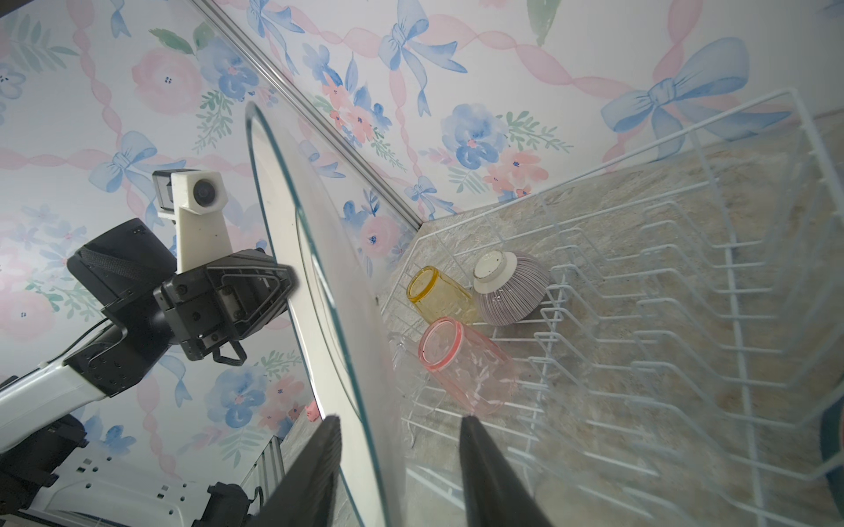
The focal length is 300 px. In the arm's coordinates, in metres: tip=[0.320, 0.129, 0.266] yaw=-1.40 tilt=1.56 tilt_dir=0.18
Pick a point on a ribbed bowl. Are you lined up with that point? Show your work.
Ribbed bowl: at (505, 306)
Spot straight below the gripper: below the image
Error right in the image ≈ 0.012 m
Error up in the image ≈ 0.253 m
Image right, in the arm's axes = (cos(yaw), sin(yaw)) = (cos(-1.40), sin(-1.40)) = (0.170, -0.985)
Image up, in the arm's axes = (-sin(yaw), cos(yaw)) = (0.985, 0.170)
Move = error right × image right + error up × image up = 0.012 × (0.170, -0.985) + 0.253 × (0.985, 0.170) = (0.251, 0.031) m
New position = tip + move = (0.320, 0.129) + (0.251, 0.031) = (0.571, 0.160) m
Distance to move = √(0.251² + 0.031²) = 0.253 m
Lined up (within 0.02 m)? 0.253 ≥ 0.02, so no
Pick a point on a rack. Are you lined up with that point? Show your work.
Rack: at (675, 348)
Spot straight below the gripper: below the image
Error right in the image ≈ 0.119 m
Error up in the image ≈ 0.141 m
Image right, in the arm's axes = (cos(yaw), sin(yaw)) = (cos(-1.40), sin(-1.40)) = (0.170, -0.985)
Image up, in the arm's axes = (-sin(yaw), cos(yaw)) = (0.985, 0.170)
Move = error right × image right + error up × image up = 0.119 × (0.170, -0.985) + 0.141 × (0.985, 0.170) = (0.159, -0.093) m
New position = tip + move = (0.320, 0.129) + (0.159, -0.093) = (0.479, 0.036) m
Distance to move = √(0.159² + (-0.093)²) = 0.184 m
Lined up (within 0.02 m)? 0.184 ≥ 0.02, so no
